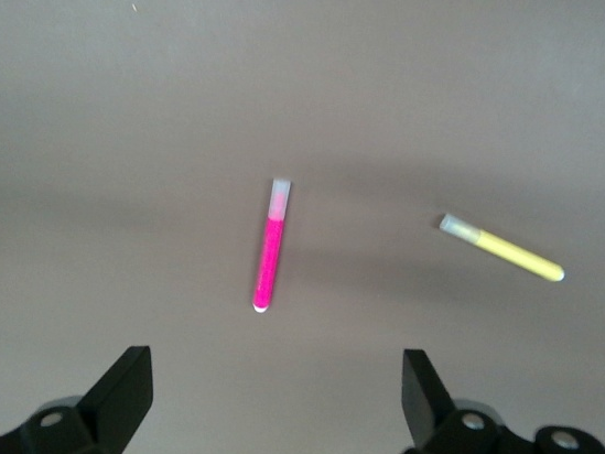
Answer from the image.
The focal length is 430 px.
Where does the yellow pen sit, left or right, with respect to the gripper? right
camera to the yellow pen distance pls
In millimeters, please. Number only. 401
